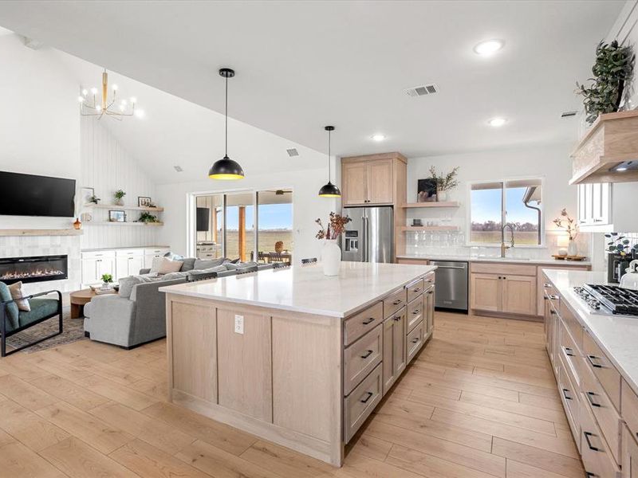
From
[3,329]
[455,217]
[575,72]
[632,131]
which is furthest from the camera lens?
[455,217]

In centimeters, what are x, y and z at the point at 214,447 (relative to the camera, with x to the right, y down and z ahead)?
(-65, 128, 216)

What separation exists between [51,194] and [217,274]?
506 centimetres

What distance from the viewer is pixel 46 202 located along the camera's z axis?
6.82 meters

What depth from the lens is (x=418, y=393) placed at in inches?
114

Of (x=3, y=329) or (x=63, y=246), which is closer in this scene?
(x=3, y=329)

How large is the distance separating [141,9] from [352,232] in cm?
460

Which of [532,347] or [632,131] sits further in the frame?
[532,347]

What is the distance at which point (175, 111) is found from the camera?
7017 mm

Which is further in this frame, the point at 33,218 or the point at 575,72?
the point at 33,218

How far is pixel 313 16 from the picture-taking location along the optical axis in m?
2.20

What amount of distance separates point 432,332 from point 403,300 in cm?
154

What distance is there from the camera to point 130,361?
140 inches

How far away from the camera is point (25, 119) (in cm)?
652

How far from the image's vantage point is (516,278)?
5.19 meters

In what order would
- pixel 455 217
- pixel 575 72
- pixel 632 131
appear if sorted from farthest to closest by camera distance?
pixel 455 217 → pixel 575 72 → pixel 632 131

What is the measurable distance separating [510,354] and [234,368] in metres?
3.02

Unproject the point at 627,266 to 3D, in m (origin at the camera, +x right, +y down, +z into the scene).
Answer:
(2.44, 0.22, 2.83)

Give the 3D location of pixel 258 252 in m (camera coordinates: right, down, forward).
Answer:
(-1.38, 0.30, 8.09)

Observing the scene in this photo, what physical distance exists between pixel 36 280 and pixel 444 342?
24.0ft

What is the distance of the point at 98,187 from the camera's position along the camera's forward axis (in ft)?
27.1

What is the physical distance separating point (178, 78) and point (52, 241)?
5.88 m

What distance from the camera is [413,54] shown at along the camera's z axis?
8.84 ft
